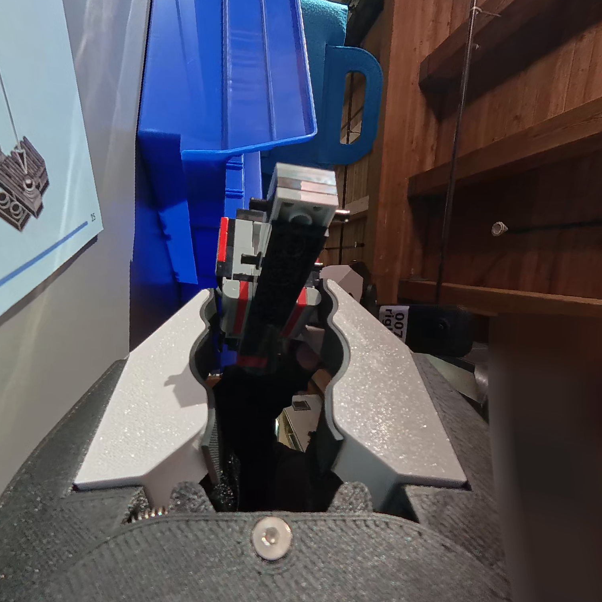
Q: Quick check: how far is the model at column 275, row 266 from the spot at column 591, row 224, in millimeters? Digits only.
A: 3172
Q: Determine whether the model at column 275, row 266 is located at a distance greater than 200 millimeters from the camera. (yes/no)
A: No
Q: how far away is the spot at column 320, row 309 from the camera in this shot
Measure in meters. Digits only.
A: 0.135
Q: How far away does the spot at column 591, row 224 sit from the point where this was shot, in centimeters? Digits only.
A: 251.0
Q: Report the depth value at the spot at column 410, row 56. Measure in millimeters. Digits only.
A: 3965
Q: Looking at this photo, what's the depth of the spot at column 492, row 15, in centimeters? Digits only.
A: 302.5
